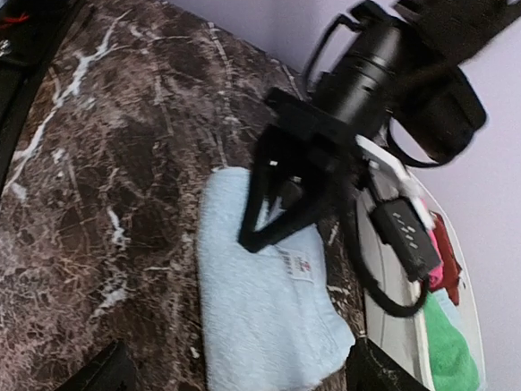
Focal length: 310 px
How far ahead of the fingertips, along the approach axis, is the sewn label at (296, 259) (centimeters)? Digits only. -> 15.8
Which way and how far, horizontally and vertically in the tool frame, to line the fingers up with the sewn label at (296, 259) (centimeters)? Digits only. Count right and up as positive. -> 5.0, -7.5
